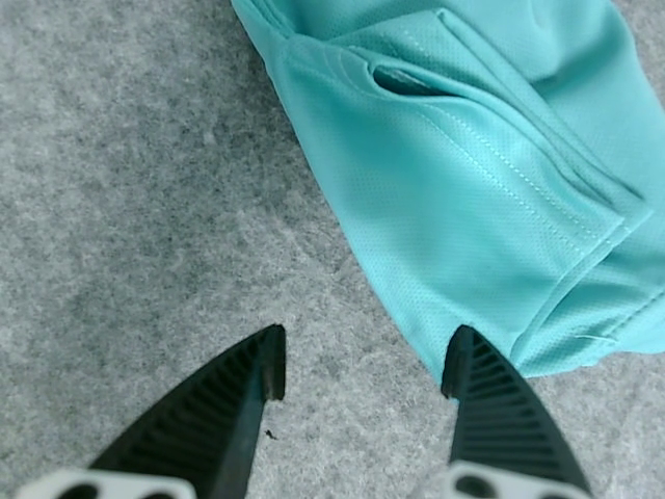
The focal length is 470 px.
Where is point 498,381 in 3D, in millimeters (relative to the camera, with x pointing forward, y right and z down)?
(104, 35, 29)

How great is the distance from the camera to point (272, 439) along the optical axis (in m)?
0.17

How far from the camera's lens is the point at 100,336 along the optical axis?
0.537ft

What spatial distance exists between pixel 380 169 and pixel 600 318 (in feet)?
0.30

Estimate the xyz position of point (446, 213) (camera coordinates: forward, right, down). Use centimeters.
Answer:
(16.3, 3.7, -1.3)

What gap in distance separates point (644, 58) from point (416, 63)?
3.99 inches

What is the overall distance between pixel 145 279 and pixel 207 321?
0.03 metres

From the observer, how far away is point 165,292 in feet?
0.55

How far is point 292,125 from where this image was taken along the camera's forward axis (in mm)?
169

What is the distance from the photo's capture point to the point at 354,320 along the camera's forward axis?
0.18 m

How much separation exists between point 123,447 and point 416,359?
0.12m

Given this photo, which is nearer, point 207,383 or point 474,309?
point 207,383

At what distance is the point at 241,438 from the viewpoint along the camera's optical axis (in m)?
0.09

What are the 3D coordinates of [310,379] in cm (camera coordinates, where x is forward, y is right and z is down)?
(17.4, -1.1, 4.8)

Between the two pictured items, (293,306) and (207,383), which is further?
(293,306)

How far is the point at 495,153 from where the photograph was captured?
0.16 m

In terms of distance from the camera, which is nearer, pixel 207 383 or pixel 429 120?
pixel 207 383

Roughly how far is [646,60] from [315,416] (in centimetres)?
19.2

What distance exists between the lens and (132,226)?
0.16 metres

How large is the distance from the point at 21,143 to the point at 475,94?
153mm

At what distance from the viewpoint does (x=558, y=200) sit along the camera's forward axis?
0.523 feet
